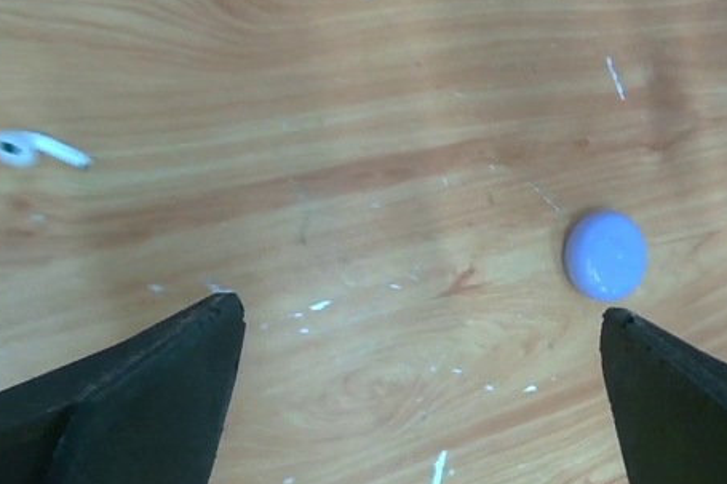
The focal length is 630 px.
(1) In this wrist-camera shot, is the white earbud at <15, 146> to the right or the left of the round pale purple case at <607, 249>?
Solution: left
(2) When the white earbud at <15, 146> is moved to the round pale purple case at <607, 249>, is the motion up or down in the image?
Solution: down
